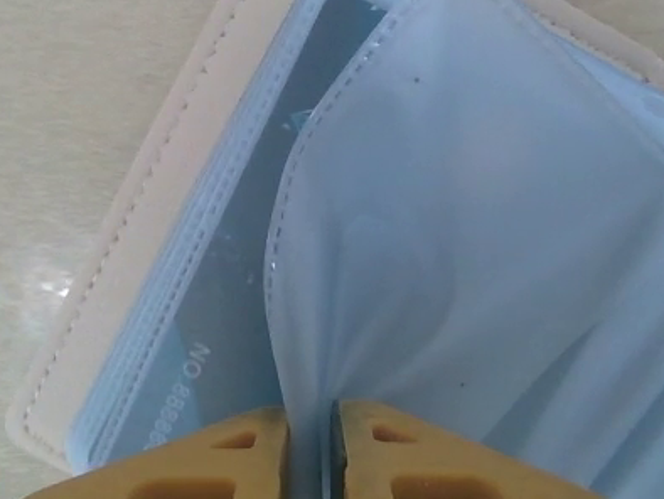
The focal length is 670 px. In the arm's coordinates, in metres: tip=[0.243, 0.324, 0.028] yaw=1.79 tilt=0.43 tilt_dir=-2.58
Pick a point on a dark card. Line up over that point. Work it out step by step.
Dark card: pixel (223, 300)
Where the gripper would land: (316, 434)
Offset right in the picture: about -0.017 m
Offset up in the picture: about 0.017 m
Picture right, in the arm's axes = (cos(yaw), sin(yaw)) = (cos(1.79), sin(1.79)) = (-0.217, 0.976)
Picture up, in the arm's axes = (-sin(yaw), cos(yaw)) = (-0.976, -0.217)
Move = offset right * picture right + offset up * picture up = -0.017 * (-0.217, 0.976) + 0.017 * (-0.976, -0.217) = (-0.013, -0.020) m
Goal = tip + move = (0.243, 0.324) + (-0.013, -0.020) = (0.230, 0.304) m
Distance to move = sqrt((-0.013)^2 + (-0.020)^2) = 0.024 m
Lined up to begin with (within 0.02 m)? 0.024 >= 0.02, so no
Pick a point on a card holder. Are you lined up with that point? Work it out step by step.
Card holder: pixel (150, 199)
Where the gripper would land: (316, 434)
Offset right in the picture: about -0.031 m
Offset up in the picture: about 0.032 m
Picture right, in the arm's axes = (cos(yaw), sin(yaw)) = (cos(1.79), sin(1.79)) = (-0.217, 0.976)
Picture up, in the arm's axes = (-sin(yaw), cos(yaw)) = (-0.976, -0.217)
Move = offset right * picture right + offset up * picture up = -0.031 * (-0.217, 0.976) + 0.032 * (-0.976, -0.217) = (-0.025, -0.037) m
Goal = tip + move = (0.243, 0.324) + (-0.025, -0.037) = (0.218, 0.287) m
Distance to move = sqrt((-0.025)^2 + (-0.037)^2) = 0.045 m
Lined up (within 0.02 m)? 0.045 >= 0.02, so no
